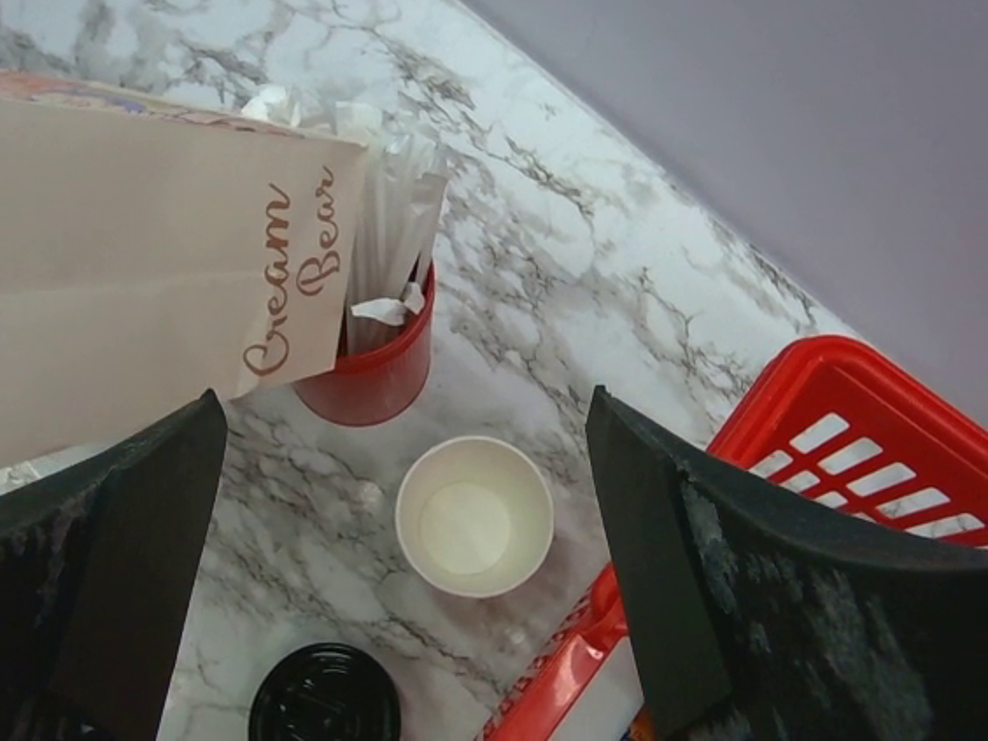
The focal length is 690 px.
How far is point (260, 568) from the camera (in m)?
0.47
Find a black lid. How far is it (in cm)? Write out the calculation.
Pixel: (328, 692)
Opposite edges: (258, 691), (396, 691)
Span in pixels = 396 - 258 = 138 px
Physical span ~ 8.4 cm
Depth = focal length * physical span / span in pixels = 690 * 8.4 / 138 = 42.0 cm
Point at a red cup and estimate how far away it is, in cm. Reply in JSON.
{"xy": [370, 386], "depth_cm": 41.9}
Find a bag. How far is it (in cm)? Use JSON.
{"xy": [95, 254], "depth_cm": 19.5}
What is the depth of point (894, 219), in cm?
45.8
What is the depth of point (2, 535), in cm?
7.7
